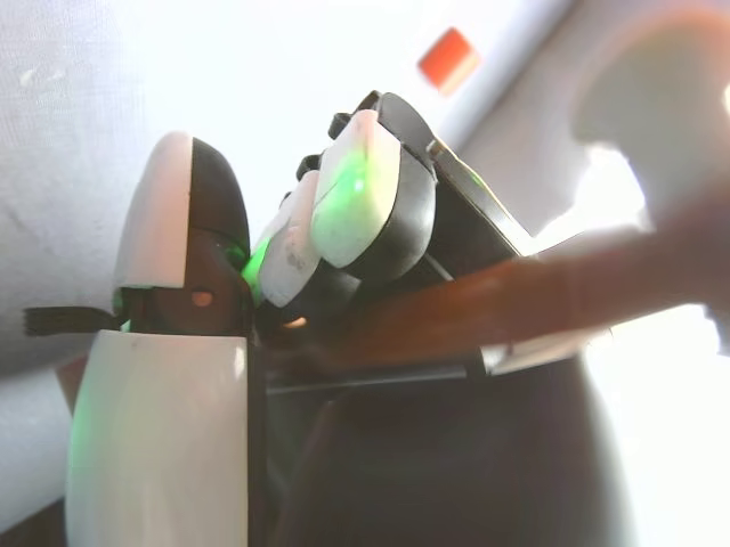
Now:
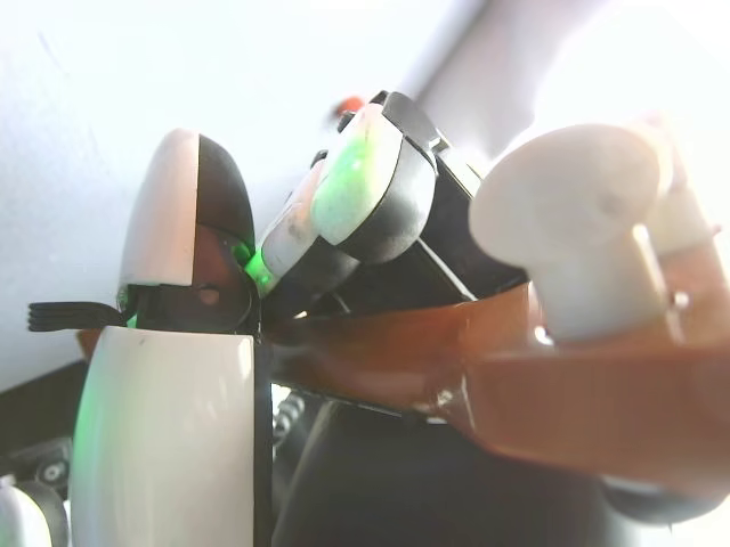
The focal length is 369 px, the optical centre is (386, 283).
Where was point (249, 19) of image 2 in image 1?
[272, 154]
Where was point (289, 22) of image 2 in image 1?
[314, 148]
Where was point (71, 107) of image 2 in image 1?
[56, 281]
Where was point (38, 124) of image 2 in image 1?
[13, 308]
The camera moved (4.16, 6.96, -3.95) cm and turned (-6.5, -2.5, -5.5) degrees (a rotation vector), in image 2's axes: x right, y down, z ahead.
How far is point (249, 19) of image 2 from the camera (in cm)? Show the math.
In image 1: (272, 154)
Lens distortion: small
Without the rotation = (272, 154) rotated by (6.5, 2.5, 5.5) degrees = (300, 97)
Shift in y = 97 - 19 = 78 px
Pixels from centre = 97 - 283 = -186 px
Depth = (focal length * move down - pixels from centre * move ahead) / shift = (369 * 6.96 - (-186) * (-3.95)) / 78 = (2568.24 - 734.7) / 78 = 1833.54 / 78 = 23.5 cm
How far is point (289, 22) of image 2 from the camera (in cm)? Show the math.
In image 1: (314, 148)
Lens distortion: small
Without the rotation = (314, 148) rotated by (6.5, 2.5, 5.5) degrees = (343, 94)
Shift in y = 94 - 22 = 72 px
Pixels from centre = 94 - 283 = -189 px
Depth = (focal length * move down - pixels from centre * move ahead) / shift = (369 * 6.96 - (-189) * (-3.95)) / 72 = (2568.24 - 746.55) / 72 = 1821.69 / 72 = 25.3 cm
